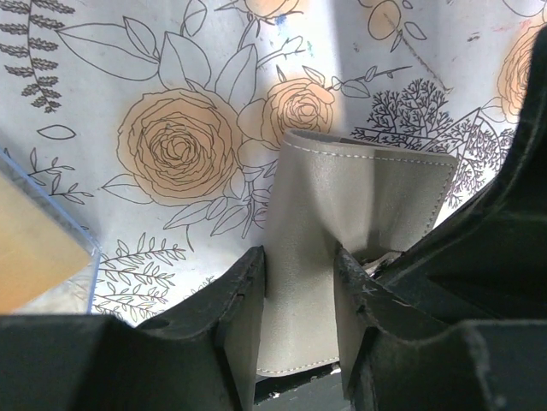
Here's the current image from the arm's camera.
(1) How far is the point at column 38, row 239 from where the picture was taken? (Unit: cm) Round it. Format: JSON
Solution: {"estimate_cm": 12}
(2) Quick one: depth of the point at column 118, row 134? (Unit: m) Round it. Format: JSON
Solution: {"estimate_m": 0.12}
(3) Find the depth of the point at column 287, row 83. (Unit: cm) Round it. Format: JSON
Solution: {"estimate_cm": 12}
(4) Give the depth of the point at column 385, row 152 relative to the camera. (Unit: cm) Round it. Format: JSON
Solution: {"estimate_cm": 13}
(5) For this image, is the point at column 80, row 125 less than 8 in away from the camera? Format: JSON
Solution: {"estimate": true}
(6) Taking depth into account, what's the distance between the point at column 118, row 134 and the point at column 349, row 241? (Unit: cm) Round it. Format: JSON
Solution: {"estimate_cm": 9}
